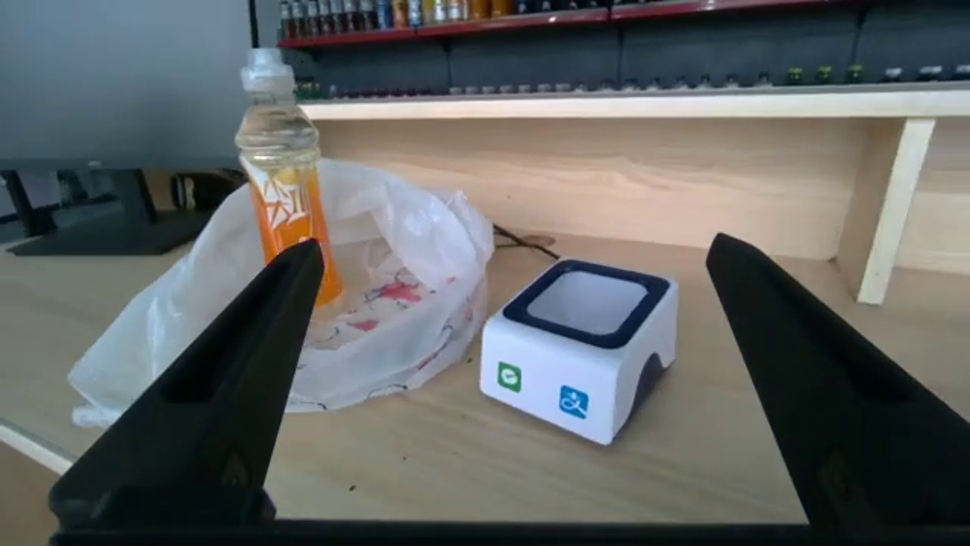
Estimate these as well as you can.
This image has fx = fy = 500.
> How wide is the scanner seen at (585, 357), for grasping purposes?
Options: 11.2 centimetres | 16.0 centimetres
11.2 centimetres
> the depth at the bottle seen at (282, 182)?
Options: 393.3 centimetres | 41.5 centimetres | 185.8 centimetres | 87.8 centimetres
41.5 centimetres
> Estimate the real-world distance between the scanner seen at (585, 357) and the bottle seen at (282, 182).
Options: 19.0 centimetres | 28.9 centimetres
28.9 centimetres
